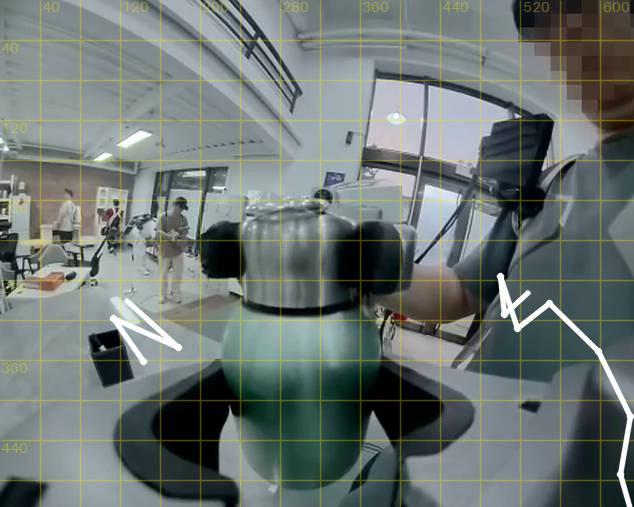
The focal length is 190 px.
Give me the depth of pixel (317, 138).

2.91 m

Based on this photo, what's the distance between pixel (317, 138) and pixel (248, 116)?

1.38 m

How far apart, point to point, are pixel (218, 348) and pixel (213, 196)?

3.17 m

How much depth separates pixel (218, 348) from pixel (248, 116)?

1.26 m

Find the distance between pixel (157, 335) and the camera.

0.49 m

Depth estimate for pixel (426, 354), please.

2.20 m

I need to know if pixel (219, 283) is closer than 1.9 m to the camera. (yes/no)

no

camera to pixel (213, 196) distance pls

3.00 m

